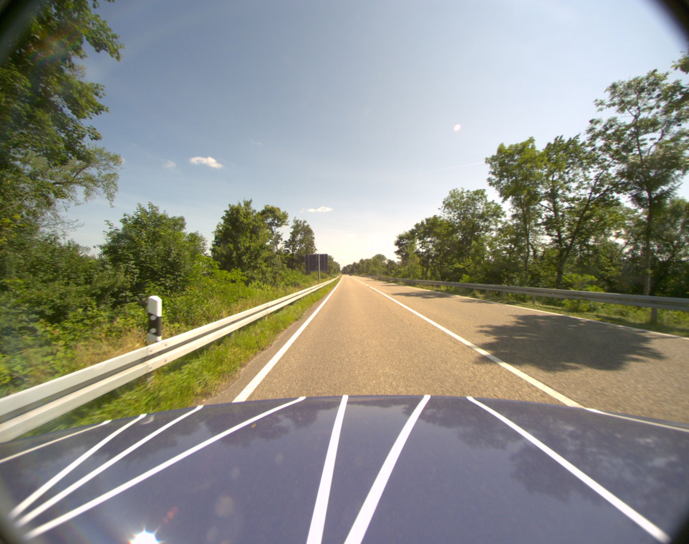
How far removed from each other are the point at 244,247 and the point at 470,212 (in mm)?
26041

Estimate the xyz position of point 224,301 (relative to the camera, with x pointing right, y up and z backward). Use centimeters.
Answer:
(-503, -113, -999)

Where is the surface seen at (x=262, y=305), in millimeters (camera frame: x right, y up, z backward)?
(-3641, -1343, -10533)

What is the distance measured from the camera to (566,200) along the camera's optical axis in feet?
61.6

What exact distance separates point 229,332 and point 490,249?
3372 cm

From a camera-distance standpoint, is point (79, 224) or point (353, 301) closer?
point (353, 301)

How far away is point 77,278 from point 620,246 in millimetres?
44020

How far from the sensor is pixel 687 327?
7485mm

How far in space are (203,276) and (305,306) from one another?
184 inches

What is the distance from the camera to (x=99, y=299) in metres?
9.05

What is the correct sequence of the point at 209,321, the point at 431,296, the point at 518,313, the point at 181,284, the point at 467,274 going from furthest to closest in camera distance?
the point at 467,274 → the point at 431,296 → the point at 181,284 → the point at 518,313 → the point at 209,321

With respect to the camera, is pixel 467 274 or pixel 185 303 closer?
pixel 185 303

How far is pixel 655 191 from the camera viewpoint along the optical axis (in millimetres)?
13835

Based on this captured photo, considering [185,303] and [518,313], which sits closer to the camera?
[185,303]

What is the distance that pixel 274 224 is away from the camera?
4078cm

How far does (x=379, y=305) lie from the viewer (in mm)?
12051

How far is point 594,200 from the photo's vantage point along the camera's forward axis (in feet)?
56.3

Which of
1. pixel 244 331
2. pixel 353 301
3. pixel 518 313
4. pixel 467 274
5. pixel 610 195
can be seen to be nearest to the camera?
pixel 244 331

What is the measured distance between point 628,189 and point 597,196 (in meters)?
3.72

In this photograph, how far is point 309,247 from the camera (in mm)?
44218

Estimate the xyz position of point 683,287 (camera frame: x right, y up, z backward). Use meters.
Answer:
(30.20, -1.15, -21.62)

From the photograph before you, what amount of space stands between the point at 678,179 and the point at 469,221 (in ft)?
62.3

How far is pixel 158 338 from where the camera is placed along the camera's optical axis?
20.8 feet
